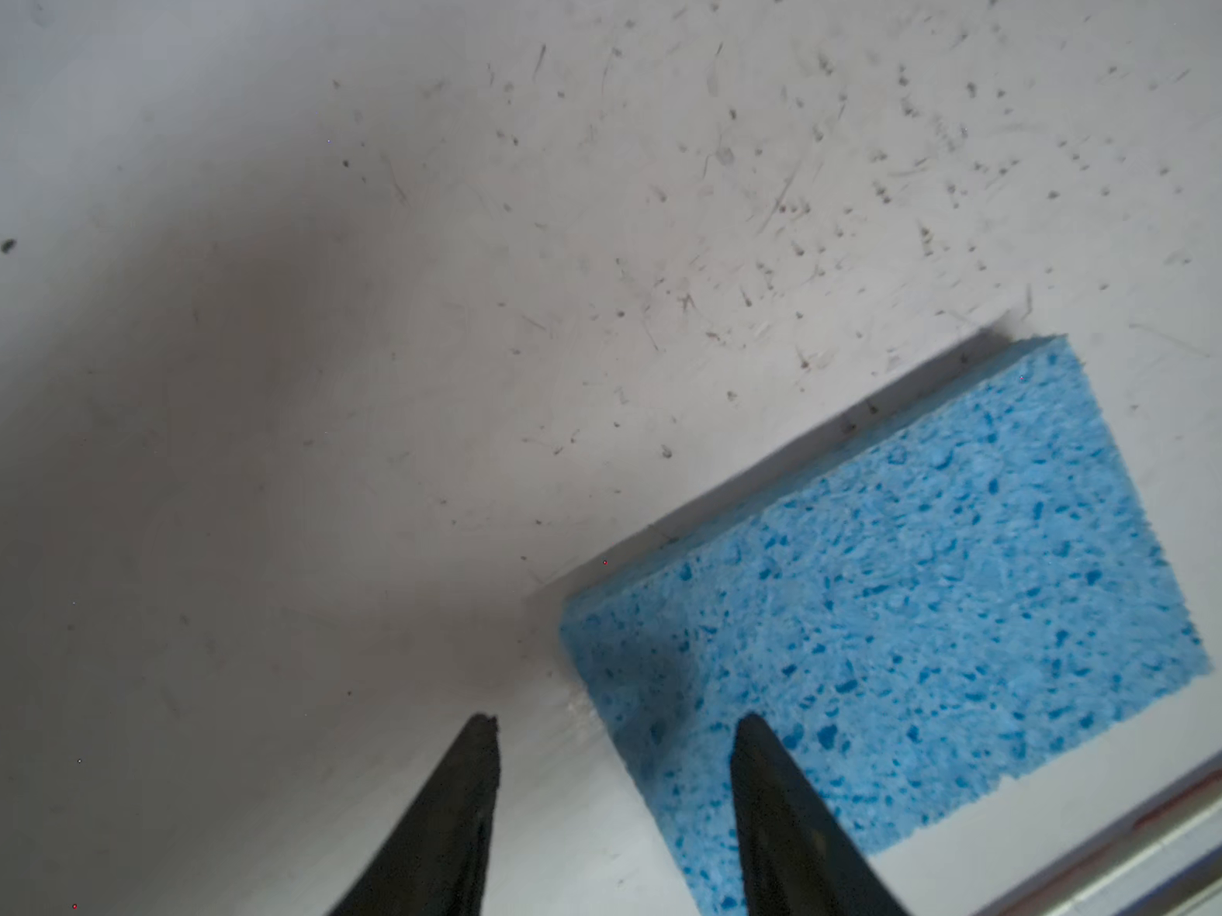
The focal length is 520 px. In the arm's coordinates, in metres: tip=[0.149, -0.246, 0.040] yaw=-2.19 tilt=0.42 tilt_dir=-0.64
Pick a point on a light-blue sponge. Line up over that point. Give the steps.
Light-blue sponge: at (932, 603)
Where the gripper would land: (610, 685)
Error right in the picture ≈ 0.069 m
Error up in the picture ≈ 0.017 m
Picture right, in the arm's axes = (cos(yaw), sin(yaw)) = (cos(-2.19), sin(-2.19)) = (-0.580, -0.814)
Picture up, in the arm's axes = (-sin(yaw), cos(yaw)) = (0.814, -0.580)
Move = error right × picture right + error up × picture up = 0.069 × (-0.580, -0.814) + 0.017 × (0.814, -0.580) = (-0.026, -0.066) m
Goal = tip + move = (0.149, -0.246) + (-0.026, -0.066) = (0.123, -0.312) m
Length of the move = √((-0.026)² + (-0.066)²) = 0.071 m
Already lined up (within 0.02 m)? 0.071 ≥ 0.02, so no
